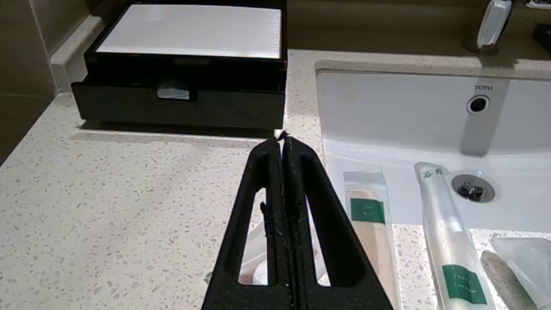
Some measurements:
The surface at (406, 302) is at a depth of 30.7 centimeters.
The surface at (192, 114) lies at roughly 44.6 centimeters from the camera.
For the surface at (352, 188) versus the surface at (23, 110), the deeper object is the surface at (23, 110).
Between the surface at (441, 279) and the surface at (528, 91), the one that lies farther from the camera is the surface at (528, 91).
